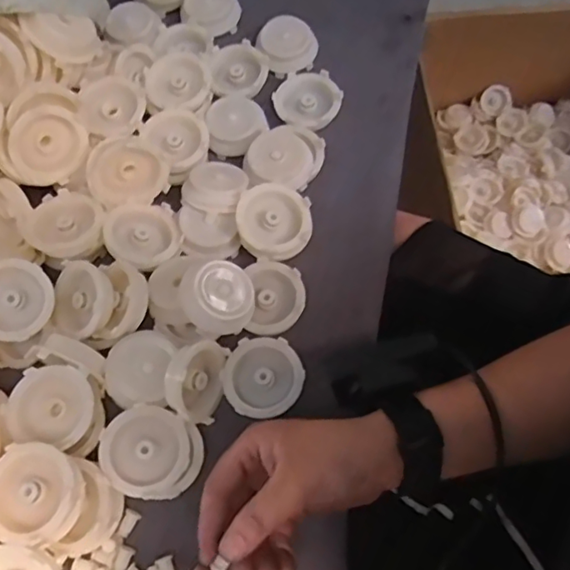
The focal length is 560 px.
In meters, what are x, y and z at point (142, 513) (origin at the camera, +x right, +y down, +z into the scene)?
(-0.092, 0.147, 0.362)

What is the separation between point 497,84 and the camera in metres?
1.057

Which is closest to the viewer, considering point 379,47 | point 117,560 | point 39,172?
point 117,560

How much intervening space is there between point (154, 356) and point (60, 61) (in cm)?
22.0

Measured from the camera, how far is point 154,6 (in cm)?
51.5

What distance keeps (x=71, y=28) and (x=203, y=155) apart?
126 millimetres

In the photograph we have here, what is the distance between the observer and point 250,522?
0.962 ft

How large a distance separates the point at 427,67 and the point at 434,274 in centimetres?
61.9

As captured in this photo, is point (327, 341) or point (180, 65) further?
point (180, 65)

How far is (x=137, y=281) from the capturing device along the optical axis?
0.383 m

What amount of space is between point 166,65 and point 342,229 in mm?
200

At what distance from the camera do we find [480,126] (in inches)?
41.96

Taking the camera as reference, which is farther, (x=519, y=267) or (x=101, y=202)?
(x=519, y=267)

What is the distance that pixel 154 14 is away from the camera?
510 millimetres

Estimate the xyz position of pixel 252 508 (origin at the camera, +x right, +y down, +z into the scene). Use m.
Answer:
(-0.017, 0.118, 0.297)

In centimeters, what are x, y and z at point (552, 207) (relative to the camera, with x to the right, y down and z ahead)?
(44.9, -12.9, 94.7)

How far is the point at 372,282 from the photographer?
43.1 centimetres

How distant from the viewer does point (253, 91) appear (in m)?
0.470

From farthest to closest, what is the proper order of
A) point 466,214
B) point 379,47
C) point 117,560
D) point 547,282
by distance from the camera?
point 466,214 > point 547,282 > point 379,47 > point 117,560

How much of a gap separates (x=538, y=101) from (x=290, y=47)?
0.772m

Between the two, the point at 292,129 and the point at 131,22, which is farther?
the point at 131,22

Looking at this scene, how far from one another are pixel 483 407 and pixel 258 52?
34.2 cm

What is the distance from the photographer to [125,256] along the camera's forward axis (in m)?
0.388
